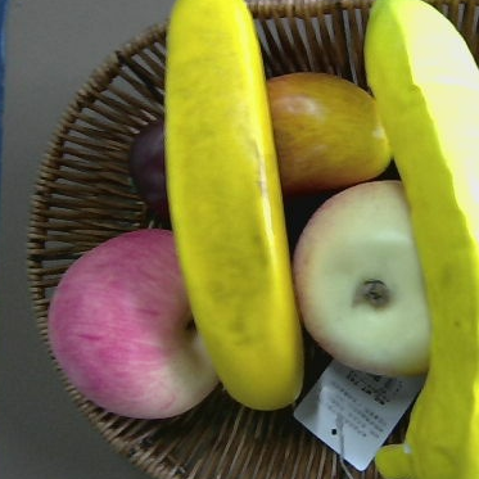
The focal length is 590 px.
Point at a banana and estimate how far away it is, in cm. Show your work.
Pixel: (221, 162)
Endpoints: (169, 202), (279, 187)
Size in pixels = √((279 − 169)² + (202 − 187)²) = 111 px
Physical size ≈ 4.0 cm
Distance from the camera = focal length × physical size ÷ size in pixels = 590 × 4.0 ÷ 111 = 21.3 cm
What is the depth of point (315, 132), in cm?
24.4
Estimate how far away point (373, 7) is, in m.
0.231
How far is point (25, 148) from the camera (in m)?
0.351
